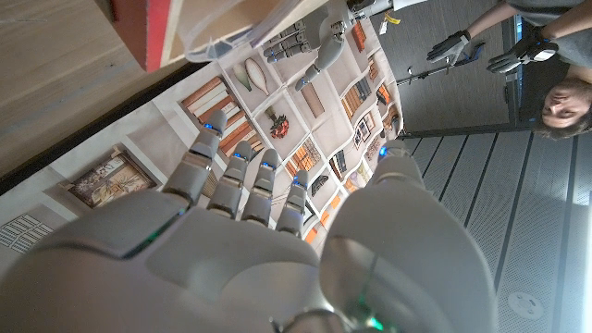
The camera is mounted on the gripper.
Question: How far into the scene is the point at (149, 29), counting from the camera?
Answer: Approx. 8.5 centimetres

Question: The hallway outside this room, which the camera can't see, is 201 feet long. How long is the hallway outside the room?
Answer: 201 feet

Question: The point at (413, 121) farther than the point at (521, 226) by?
Answer: Approx. 97.4 centimetres

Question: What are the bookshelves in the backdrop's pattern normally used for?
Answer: Bookshelves are normally used for storing and displaying books.

Question: Depth estimate for the point at (409, 137), please.
Answer: Approx. 229.6 centimetres

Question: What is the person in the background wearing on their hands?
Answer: The person has dark gloves on their hands.

Question: Checking: how far is the point at (525, 161) from my camera right now?
Answer: Approx. 142.8 centimetres

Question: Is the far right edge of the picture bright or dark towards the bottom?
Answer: Very bright

